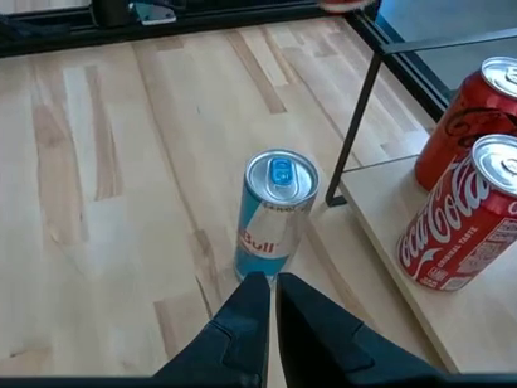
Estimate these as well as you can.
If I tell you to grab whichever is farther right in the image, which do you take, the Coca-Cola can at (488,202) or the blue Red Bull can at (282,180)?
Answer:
the Coca-Cola can
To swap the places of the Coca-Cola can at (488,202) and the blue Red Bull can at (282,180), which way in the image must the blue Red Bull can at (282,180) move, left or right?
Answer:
right
